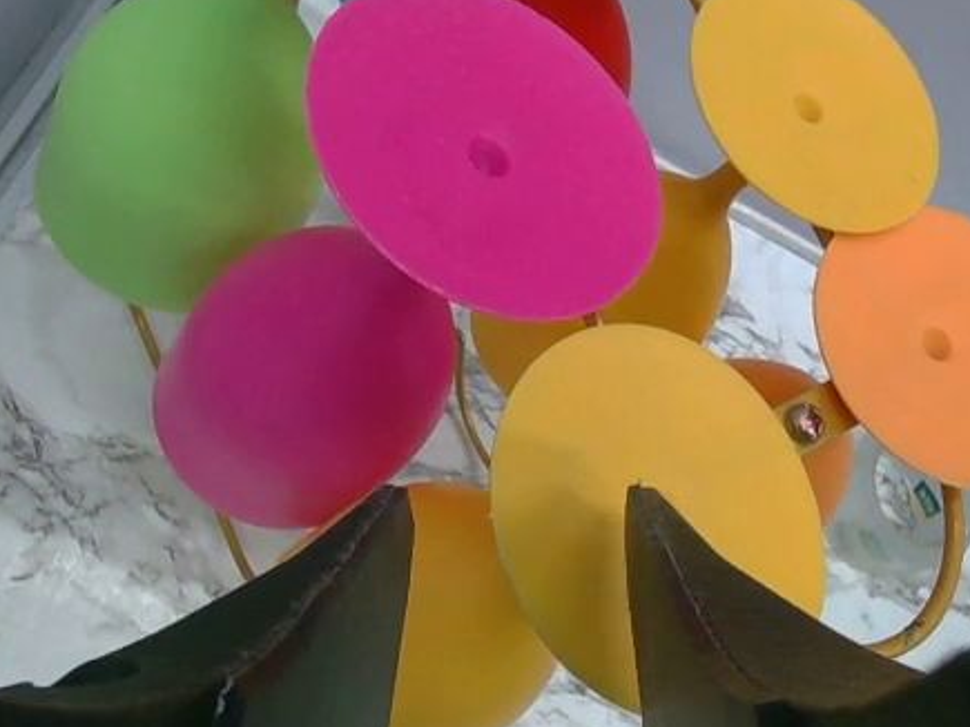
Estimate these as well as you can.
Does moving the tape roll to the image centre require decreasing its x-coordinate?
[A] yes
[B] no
[A]
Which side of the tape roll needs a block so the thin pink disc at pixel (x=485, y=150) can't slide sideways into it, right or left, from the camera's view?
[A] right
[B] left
[B]
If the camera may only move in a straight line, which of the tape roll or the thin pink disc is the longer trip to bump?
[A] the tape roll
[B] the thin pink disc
[A]
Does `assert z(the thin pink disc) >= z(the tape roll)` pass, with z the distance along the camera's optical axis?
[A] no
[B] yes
[A]
